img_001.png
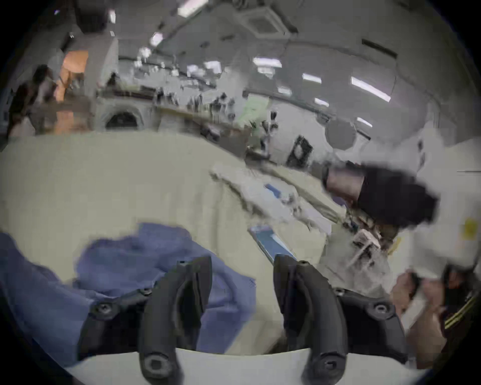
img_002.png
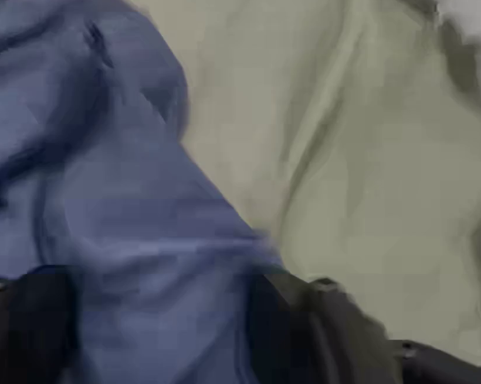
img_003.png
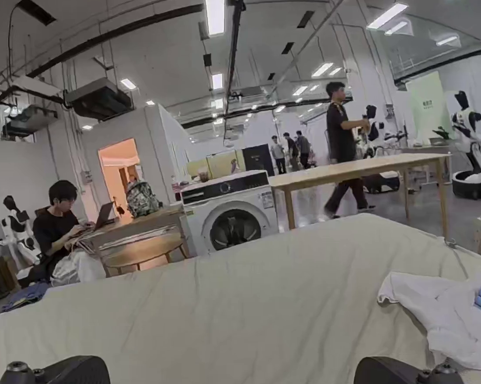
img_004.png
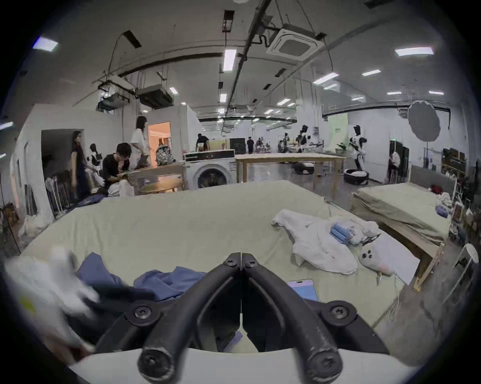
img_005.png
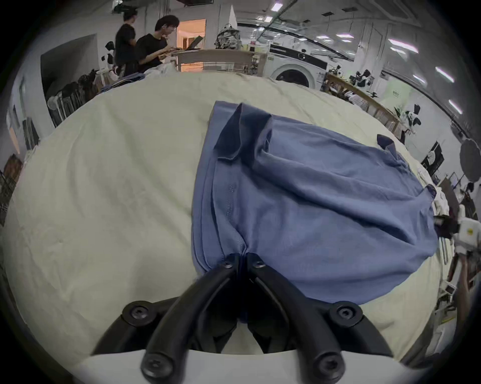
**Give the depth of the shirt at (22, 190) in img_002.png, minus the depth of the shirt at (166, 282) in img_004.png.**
-14.5 cm

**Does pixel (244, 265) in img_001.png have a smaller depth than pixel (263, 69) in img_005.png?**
Yes

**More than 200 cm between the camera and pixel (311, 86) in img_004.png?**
Yes

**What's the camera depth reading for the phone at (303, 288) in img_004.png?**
Approx. 26.3 cm

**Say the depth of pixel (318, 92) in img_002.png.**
Approx. 15.9 cm

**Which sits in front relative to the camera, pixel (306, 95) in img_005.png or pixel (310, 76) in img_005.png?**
Pixel (306, 95) in img_005.png

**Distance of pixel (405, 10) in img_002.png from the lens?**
Approx. 19.5 cm

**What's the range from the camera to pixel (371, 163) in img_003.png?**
Approx. 186.7 cm

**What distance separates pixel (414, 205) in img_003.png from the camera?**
Approx. 296.0 cm

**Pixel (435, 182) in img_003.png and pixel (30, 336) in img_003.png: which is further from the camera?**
Pixel (435, 182) in img_003.png

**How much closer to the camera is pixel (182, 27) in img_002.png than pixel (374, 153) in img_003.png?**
390.7 cm

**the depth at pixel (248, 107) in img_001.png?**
Approx. 491.7 cm

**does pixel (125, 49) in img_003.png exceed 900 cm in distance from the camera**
No

